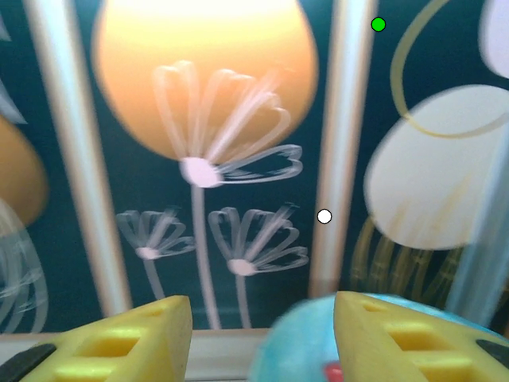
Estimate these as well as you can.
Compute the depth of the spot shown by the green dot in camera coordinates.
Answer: About 37.2 cm
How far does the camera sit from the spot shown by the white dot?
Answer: About 47.4 cm
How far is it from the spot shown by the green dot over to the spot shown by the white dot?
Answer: About 26.0 cm
